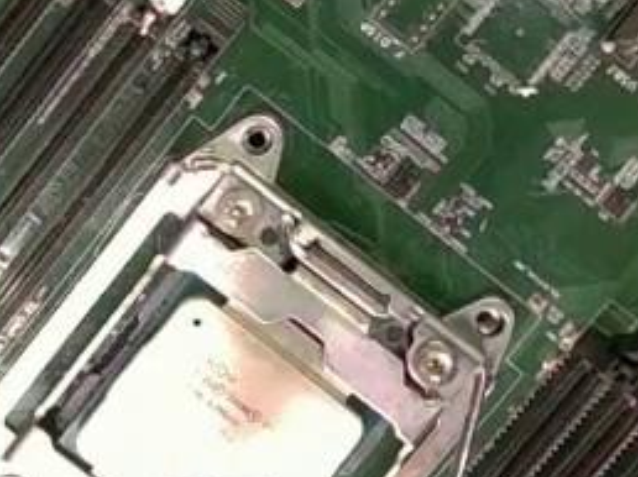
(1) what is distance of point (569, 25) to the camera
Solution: 18.7 cm
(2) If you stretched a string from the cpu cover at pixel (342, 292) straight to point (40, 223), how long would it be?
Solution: 5.8 cm
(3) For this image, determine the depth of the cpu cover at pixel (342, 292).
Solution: 18.4 cm
